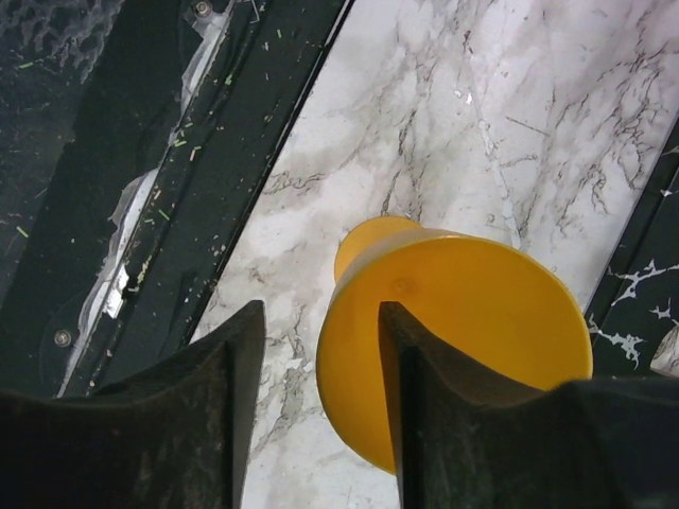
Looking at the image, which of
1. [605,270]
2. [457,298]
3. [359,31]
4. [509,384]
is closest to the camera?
[509,384]

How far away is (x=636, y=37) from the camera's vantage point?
26.8 cm

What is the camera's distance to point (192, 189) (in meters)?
0.280

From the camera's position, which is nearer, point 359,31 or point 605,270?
point 359,31

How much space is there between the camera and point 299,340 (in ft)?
0.975

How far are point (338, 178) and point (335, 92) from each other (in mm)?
55

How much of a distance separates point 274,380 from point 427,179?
0.177 m

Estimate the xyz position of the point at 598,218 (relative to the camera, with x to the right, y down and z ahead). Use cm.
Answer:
(17.8, -2.6, 28.6)

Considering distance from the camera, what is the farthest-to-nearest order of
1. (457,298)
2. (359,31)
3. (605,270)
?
(605,270), (359,31), (457,298)

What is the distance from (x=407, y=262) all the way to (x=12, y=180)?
288 mm

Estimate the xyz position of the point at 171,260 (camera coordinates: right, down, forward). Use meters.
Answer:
(-0.117, 0.003, 0.288)

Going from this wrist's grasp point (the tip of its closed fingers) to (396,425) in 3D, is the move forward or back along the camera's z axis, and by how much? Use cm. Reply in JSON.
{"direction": "back", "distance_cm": 4.0}

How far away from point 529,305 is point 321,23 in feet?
0.738

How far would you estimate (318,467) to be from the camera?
31.2cm

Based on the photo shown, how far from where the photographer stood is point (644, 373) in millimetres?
283

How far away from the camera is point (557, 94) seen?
0.897 ft

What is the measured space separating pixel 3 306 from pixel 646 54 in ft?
1.532

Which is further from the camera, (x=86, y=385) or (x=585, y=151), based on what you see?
(x=86, y=385)

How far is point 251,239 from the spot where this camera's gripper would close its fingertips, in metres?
0.150

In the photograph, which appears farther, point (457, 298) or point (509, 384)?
point (457, 298)

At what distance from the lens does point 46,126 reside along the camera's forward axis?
27.1 cm

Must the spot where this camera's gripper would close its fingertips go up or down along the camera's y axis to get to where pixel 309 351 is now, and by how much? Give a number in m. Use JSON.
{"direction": "down", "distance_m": 0.050}

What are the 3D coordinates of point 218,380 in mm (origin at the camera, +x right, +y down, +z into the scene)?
(-26, 26, 88)

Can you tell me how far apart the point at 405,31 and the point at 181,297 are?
0.232m

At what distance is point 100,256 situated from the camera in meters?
0.284

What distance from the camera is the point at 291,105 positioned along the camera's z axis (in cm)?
27.3

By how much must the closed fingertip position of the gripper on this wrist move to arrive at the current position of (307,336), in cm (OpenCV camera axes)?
(-1.8, 3.9, 14.7)
